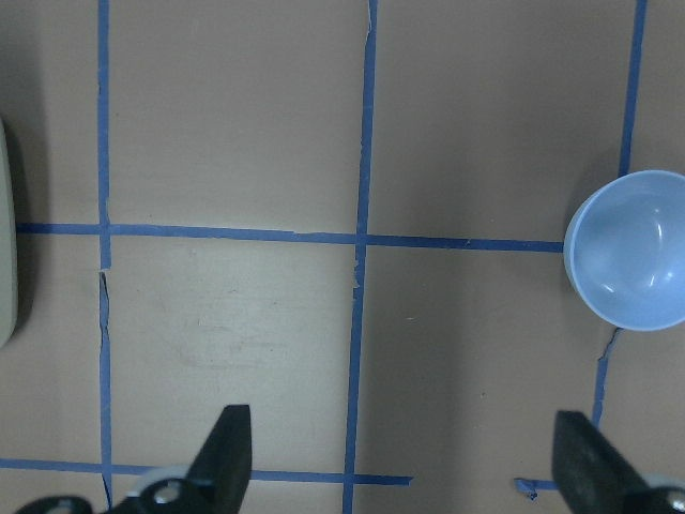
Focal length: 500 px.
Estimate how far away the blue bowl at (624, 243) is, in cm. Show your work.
Actual size ≈ 12.9 cm
Edge pixels: (624, 177), (624, 327)
Size in the image = 327 - 177 = 150 px
Distance from the camera = focal length * actual size / size in the image = 500 * 12.9 / 150 = 43.0 cm
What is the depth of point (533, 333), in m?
0.479
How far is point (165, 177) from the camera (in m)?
0.462
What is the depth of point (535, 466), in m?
0.495
